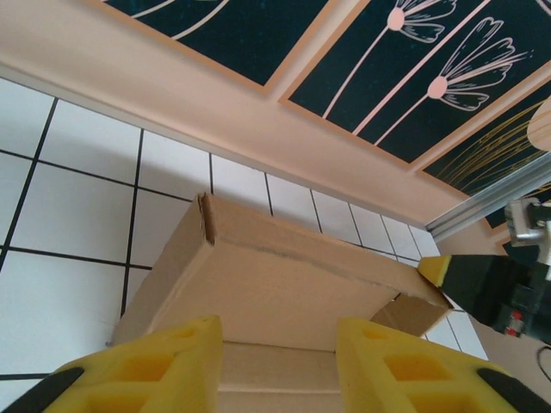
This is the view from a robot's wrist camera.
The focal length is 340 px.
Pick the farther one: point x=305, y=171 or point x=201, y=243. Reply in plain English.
Looking at point x=305, y=171 and point x=201, y=243, the one further back is point x=305, y=171.

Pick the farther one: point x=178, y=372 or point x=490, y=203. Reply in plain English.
Looking at point x=178, y=372 and point x=490, y=203, the one further back is point x=490, y=203.

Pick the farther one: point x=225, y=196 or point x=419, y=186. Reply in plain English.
Looking at point x=225, y=196 and point x=419, y=186, the one further back is point x=419, y=186.

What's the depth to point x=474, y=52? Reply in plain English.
The camera depth at point x=474, y=52 is 19 inches.

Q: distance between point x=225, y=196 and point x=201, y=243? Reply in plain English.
The distance separating point x=225, y=196 and point x=201, y=243 is roughly 11 inches.

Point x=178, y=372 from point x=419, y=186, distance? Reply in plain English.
As the crow flies, point x=178, y=372 to point x=419, y=186 is 29 inches.

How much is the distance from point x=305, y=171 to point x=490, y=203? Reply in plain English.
Measured point to point, point x=305, y=171 and point x=490, y=203 are 19 inches apart.

